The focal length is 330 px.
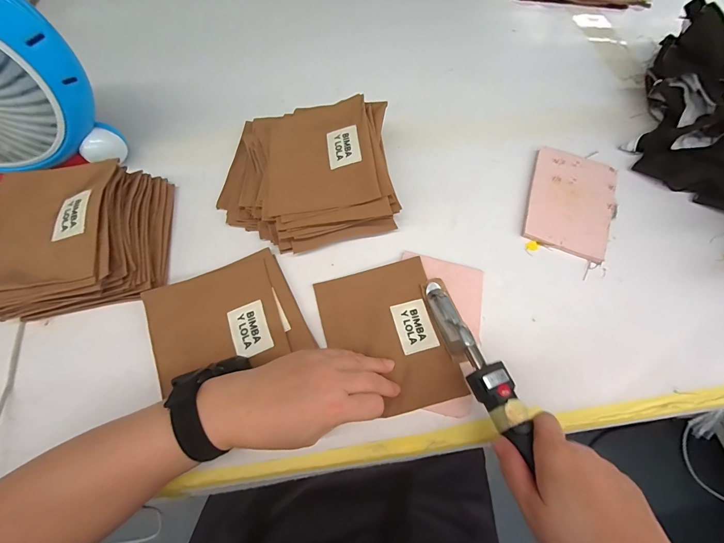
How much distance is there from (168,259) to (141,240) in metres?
0.035

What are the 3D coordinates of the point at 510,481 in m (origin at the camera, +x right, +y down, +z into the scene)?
(0.120, 0.169, 0.265)

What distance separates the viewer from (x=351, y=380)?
29.9 cm

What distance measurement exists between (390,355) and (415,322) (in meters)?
0.048

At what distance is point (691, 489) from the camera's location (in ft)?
3.139

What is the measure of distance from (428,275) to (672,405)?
29.2 cm

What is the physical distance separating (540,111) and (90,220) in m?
0.699

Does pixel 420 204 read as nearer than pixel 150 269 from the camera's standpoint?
No

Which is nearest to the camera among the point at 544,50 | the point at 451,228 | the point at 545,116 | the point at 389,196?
the point at 389,196

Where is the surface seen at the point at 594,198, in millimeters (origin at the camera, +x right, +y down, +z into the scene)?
(332, -103, 471)

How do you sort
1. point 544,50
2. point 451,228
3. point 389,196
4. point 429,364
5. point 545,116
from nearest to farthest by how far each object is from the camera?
1. point 429,364
2. point 389,196
3. point 451,228
4. point 545,116
5. point 544,50

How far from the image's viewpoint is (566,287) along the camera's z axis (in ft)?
1.367

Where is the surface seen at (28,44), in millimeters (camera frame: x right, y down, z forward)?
(-339, -231, 336)

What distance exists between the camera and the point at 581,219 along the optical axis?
45.5cm

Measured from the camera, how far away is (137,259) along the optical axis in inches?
15.08

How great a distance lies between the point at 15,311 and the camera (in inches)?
13.77

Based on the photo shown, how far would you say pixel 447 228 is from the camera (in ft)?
1.467

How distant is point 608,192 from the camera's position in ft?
1.570

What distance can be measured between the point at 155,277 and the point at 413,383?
12.65 inches

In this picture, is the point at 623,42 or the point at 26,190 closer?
the point at 26,190

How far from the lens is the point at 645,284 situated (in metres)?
0.421

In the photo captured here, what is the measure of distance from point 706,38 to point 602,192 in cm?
32.2

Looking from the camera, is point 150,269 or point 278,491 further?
point 278,491
